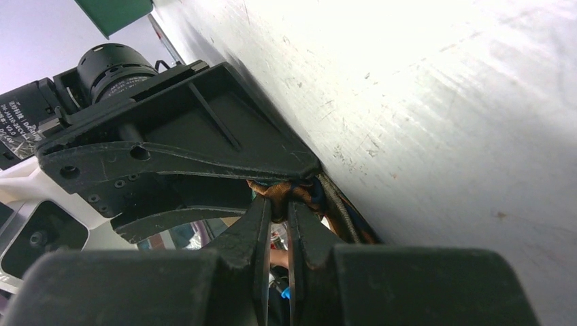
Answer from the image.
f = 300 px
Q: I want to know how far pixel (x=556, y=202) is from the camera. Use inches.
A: Depth: 1.6 in.
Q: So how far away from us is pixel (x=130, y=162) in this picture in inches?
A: Approximately 5.5 in.
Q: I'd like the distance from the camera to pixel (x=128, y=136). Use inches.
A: Close to 5.4 in.
